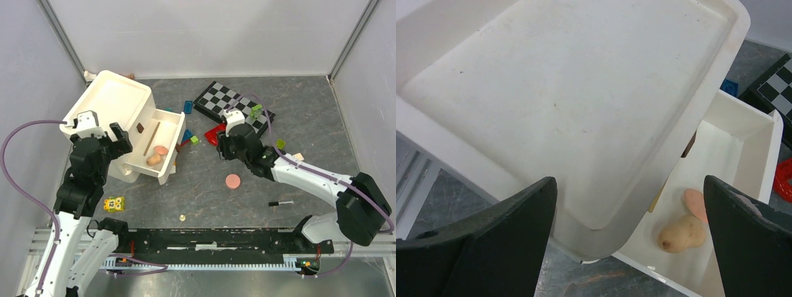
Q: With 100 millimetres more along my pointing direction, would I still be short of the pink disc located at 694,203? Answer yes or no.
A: No
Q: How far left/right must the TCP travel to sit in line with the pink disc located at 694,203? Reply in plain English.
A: Estimate: 78 millimetres to the right.
